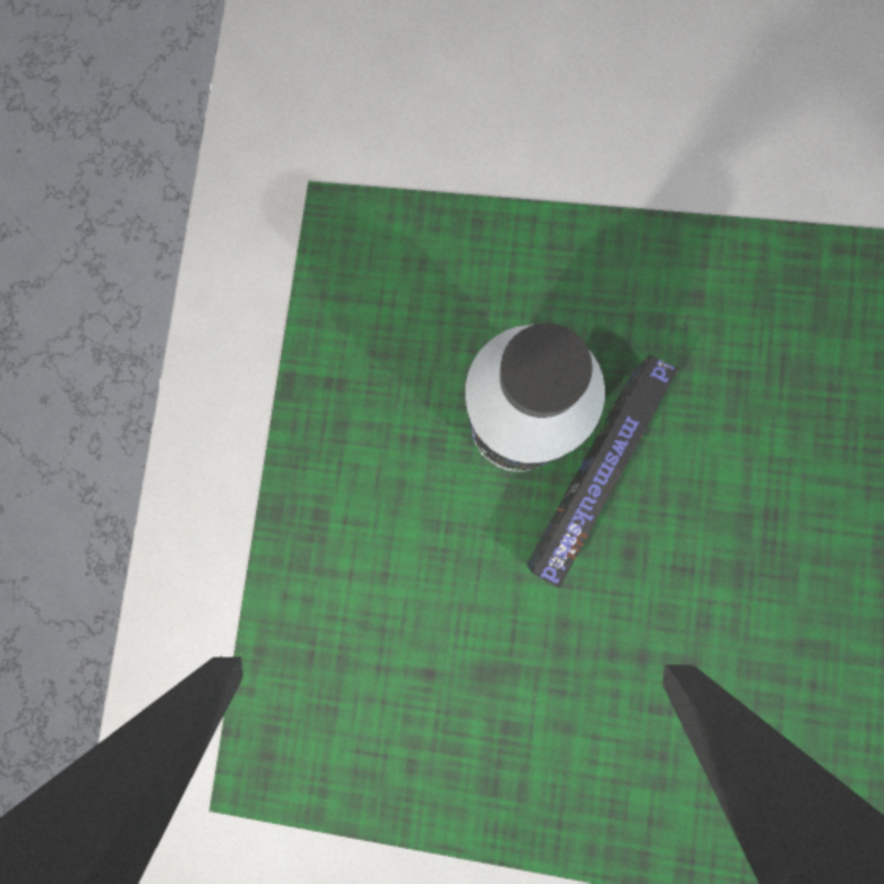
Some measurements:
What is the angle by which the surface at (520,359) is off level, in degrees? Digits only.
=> 0
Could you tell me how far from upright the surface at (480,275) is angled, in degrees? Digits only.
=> 90
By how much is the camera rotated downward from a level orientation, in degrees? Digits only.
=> 83
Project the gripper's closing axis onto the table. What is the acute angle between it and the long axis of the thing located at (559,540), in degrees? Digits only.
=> 61
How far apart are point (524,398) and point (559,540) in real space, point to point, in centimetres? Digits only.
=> 12.2
